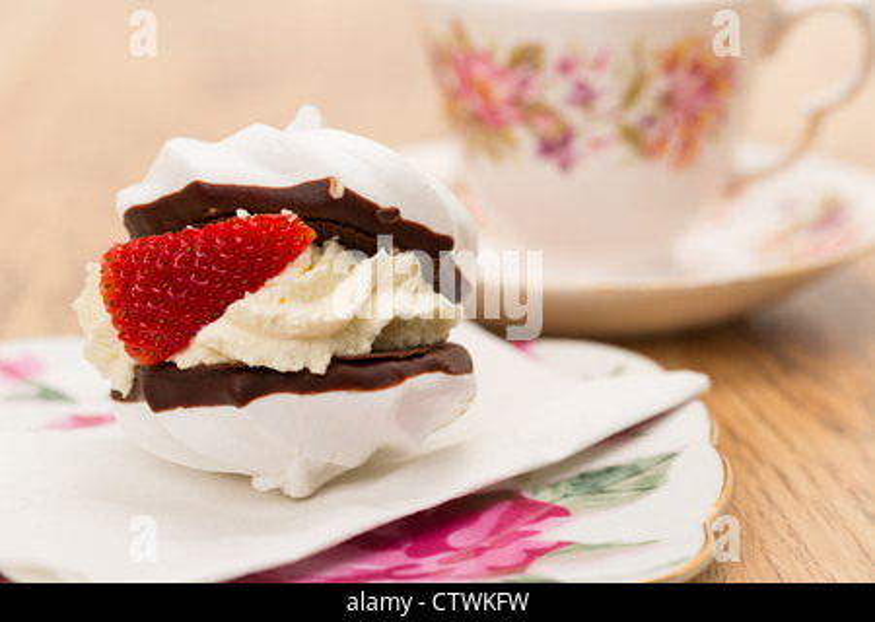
The meringue dessert is roughly 7 cm across.
Comparing the whipped cream filling with the red strawberry by longest dimension, the larger is the whipped cream filling.
